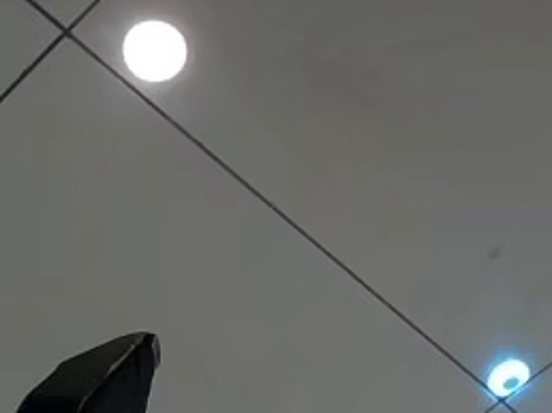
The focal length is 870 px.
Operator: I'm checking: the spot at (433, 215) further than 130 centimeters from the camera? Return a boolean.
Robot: false
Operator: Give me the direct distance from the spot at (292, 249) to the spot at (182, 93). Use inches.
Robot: 6.9 inches
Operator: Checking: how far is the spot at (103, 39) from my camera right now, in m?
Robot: 0.668 meters
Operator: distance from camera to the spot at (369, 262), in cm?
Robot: 79.9 centimeters
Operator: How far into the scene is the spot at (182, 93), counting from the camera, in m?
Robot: 0.701 meters
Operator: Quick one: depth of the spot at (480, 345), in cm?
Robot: 85.2 centimeters
